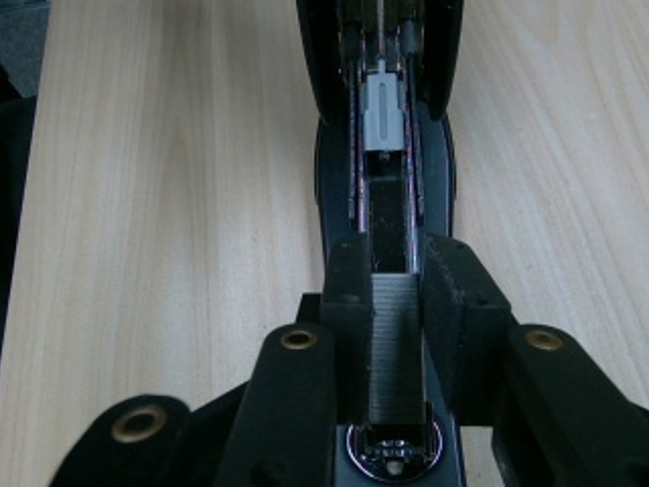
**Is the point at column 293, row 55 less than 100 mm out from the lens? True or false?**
false

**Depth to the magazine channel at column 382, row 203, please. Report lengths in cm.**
11.6 cm

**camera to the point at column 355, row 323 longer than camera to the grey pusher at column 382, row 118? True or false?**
false

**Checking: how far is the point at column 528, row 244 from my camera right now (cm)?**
15.9 cm

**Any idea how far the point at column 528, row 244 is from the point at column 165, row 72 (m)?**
0.179 m

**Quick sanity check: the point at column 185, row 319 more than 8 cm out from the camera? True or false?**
true

